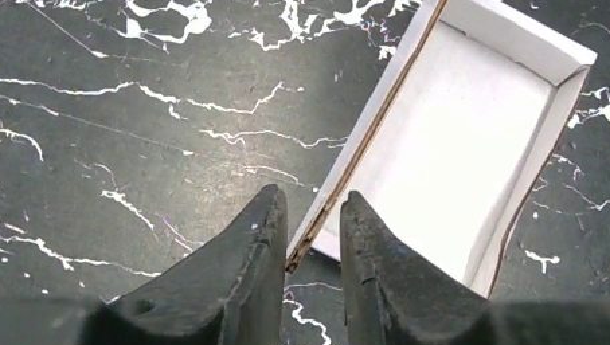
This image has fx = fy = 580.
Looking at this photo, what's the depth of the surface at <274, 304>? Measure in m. 0.112 metres or so.
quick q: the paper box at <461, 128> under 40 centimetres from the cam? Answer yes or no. Yes.
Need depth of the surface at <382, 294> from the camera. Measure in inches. Close to 3.2 inches.
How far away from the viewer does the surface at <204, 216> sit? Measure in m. The camera is 0.255 metres from the surface at <204, 216>.
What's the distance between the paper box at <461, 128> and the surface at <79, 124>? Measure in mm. 173 millimetres or so.
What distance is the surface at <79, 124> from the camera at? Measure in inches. About 10.3 inches.
